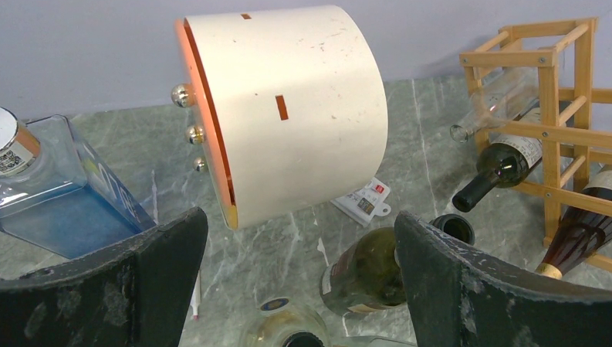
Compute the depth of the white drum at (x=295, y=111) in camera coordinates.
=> Approximately 299 mm
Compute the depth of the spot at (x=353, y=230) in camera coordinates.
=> Approximately 510 mm
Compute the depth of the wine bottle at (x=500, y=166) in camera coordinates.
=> Approximately 489 mm
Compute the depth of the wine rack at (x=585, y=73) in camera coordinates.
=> Approximately 468 mm
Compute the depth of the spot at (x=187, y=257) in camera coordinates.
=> Approximately 126 mm
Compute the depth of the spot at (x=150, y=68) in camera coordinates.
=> Approximately 493 mm
